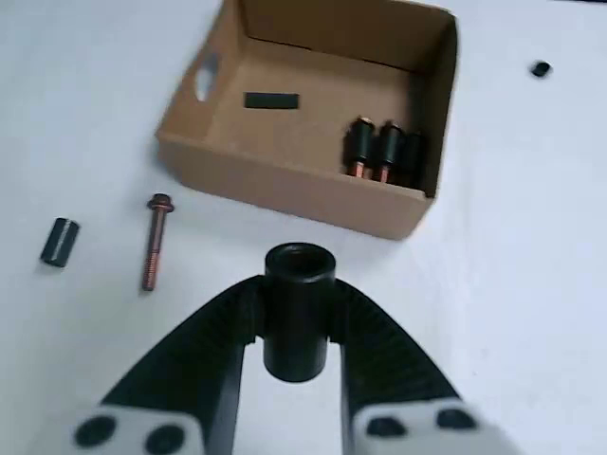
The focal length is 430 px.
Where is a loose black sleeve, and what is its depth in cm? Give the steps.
Location: (60, 242)
Edges: (50, 266), (69, 219)
Size in pixels = √((69 − 50)² + (266 − 219)²) = 51 px
Physical size ≈ 3.7 cm
Depth = focal length × physical size ÷ size in pixels = 430 × 3.7 ÷ 51 = 31.2 cm
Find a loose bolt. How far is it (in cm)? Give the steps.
Location: (156, 242)
Edges: (154, 288), (161, 193)
Size in pixels = √((161 − 154)² + (288 − 193)²) = 95 px
Physical size ≈ 7.2 cm
Depth = focal length × physical size ÷ size in pixels = 430 × 7.2 ÷ 95 = 32.6 cm
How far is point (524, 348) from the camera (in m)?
0.303
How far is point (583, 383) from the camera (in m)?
0.294
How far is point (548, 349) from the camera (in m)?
0.304
